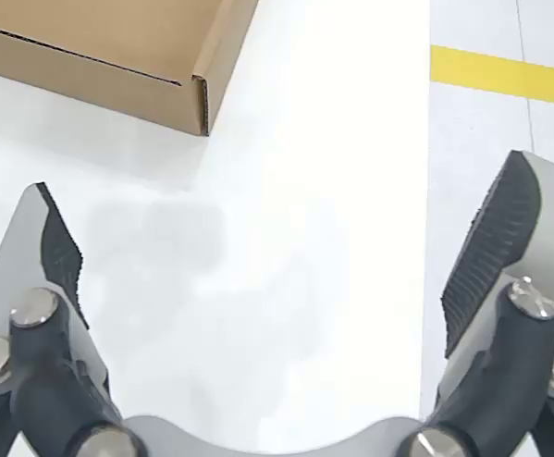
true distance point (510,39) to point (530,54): 57 millimetres
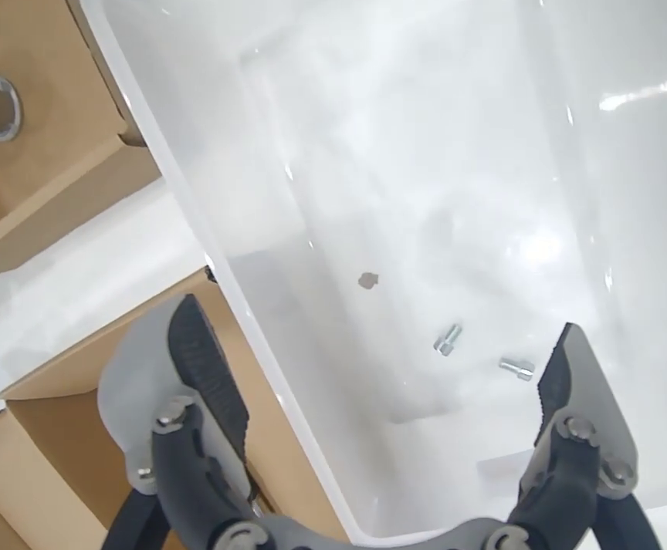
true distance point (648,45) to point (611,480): 208 millimetres
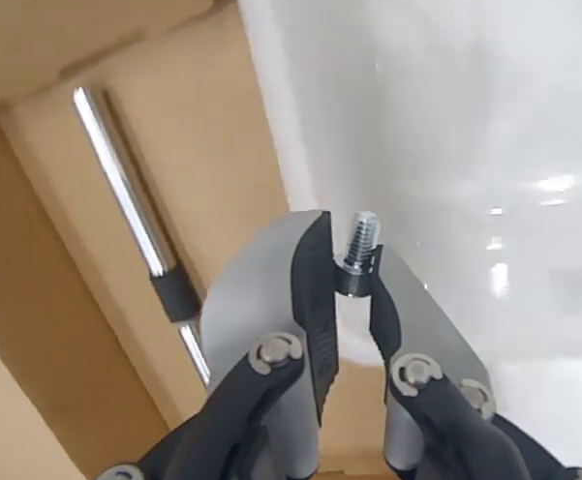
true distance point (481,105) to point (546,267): 81 millimetres
